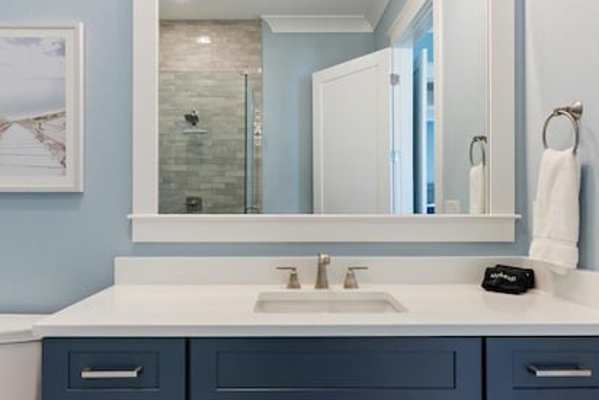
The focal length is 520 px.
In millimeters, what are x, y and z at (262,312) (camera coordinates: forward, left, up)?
(1619, 118, -354)

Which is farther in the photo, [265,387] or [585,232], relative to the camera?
[585,232]

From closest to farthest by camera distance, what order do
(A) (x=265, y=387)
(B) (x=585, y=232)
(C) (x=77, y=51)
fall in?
(A) (x=265, y=387)
(B) (x=585, y=232)
(C) (x=77, y=51)

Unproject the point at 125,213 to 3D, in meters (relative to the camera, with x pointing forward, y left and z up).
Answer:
(1.78, 0.60, -0.05)

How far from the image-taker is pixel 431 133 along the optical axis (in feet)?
5.93

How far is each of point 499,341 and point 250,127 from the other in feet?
3.40

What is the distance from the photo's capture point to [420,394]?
46.9 inches

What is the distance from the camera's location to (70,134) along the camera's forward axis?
176cm

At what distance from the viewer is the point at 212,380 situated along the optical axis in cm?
118

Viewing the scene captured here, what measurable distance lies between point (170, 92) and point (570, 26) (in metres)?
1.26

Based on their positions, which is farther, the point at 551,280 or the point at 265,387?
the point at 551,280

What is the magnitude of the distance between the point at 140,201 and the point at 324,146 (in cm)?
66

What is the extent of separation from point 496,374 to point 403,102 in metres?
0.97

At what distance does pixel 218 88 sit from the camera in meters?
1.78

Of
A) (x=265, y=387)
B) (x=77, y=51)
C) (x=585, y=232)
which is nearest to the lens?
(x=265, y=387)

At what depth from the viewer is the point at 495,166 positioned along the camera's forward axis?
1805 mm

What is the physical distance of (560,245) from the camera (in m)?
1.45

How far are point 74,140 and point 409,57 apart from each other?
119cm

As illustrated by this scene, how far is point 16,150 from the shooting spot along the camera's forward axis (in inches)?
69.5

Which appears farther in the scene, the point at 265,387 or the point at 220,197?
the point at 220,197

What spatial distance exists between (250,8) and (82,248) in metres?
1.02

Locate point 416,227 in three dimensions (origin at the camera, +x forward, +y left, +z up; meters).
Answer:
(1.80, -0.41, -0.10)

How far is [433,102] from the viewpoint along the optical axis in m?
1.82
